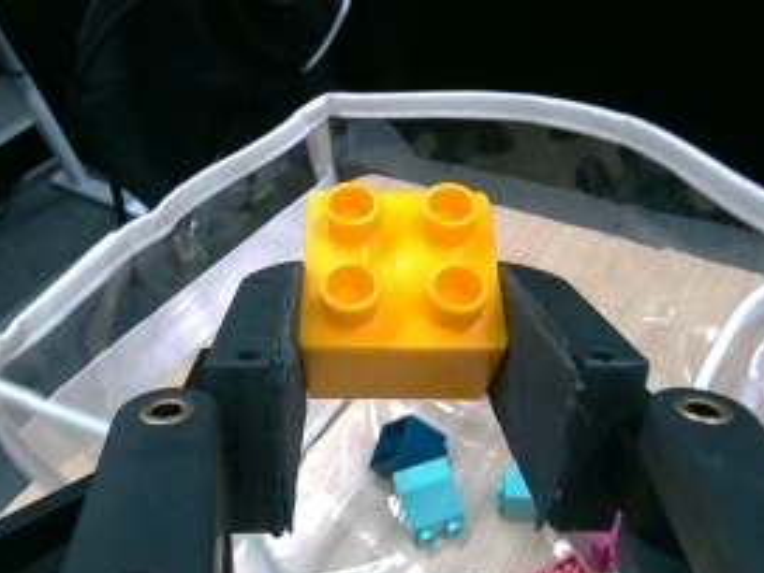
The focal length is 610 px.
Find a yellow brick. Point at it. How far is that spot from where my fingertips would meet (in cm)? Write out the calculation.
Where the fingertips would meet: pixel (389, 311), depth ≈ 10.8 cm
Yellow brick: pixel (400, 296), depth ≈ 10.6 cm
Ahead = object depth - fingertip depth = 10.6 - 10.8 = -0.2 cm
Right of the fingertips ≈ 0.2 cm
Down from the fingertips ≈ -0.3 cm
Total distance = √(ahead² + right² + down²) = √((-0.2)² + 0.2² + (-0.3)²) = 0.4 cm
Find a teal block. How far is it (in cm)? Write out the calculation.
Position in the image: (425, 484)
Edges: (420, 463), (439, 534)
Span in the image = √((439 - 420)² + (534 - 463)²) = 73 px
Actual span ≈ 4.0 cm
Depth = focal length × actual span / span in the image = 610 × 4.0 / 73 = 33.4 cm
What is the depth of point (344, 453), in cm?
39.4
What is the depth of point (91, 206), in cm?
193.7
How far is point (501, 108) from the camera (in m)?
0.257
